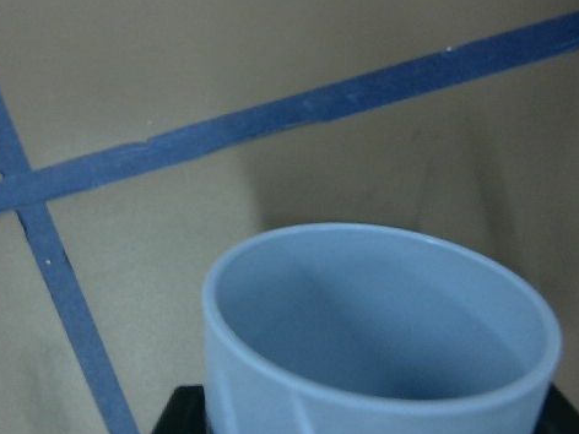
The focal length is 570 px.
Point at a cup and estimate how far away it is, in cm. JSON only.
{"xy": [382, 358], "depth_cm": 16.8}
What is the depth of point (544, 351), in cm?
14.4
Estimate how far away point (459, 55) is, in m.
0.161
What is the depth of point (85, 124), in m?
0.170
